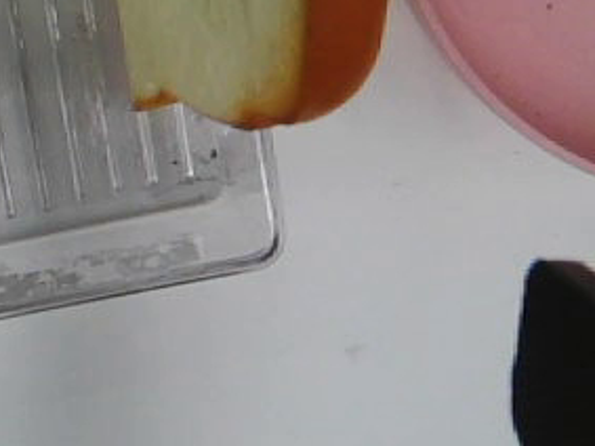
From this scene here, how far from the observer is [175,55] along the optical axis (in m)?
0.249

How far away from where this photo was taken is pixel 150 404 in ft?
1.080

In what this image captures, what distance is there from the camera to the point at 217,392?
13.15 inches

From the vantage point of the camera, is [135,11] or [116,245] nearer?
[135,11]

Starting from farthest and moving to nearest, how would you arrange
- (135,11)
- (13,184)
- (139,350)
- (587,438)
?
(139,350) → (13,184) → (135,11) → (587,438)

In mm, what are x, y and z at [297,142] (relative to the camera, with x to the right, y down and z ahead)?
(0, -25, 324)

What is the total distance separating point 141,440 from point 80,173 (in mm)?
86

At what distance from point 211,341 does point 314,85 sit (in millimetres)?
158

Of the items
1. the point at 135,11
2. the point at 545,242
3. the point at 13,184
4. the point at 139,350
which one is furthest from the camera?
the point at 545,242

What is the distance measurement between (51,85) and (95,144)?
2.2 cm

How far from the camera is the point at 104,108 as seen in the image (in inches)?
12.02

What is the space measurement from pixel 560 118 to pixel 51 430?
18.3cm

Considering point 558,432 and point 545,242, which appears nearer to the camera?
point 558,432

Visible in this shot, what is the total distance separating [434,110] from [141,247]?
0.101 m

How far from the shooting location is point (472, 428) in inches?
14.08

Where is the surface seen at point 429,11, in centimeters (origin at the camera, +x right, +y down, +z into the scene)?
(3.9, -6.1, 30.3)

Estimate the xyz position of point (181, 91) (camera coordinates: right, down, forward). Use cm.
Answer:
(-2.8, -3.2, 25.1)

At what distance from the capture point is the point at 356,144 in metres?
0.328

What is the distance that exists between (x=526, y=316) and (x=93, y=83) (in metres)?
0.203

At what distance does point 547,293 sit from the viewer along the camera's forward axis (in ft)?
0.392

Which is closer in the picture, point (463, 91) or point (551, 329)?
point (551, 329)

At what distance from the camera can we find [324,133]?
32.5 centimetres

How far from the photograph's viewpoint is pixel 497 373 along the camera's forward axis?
35.6 cm
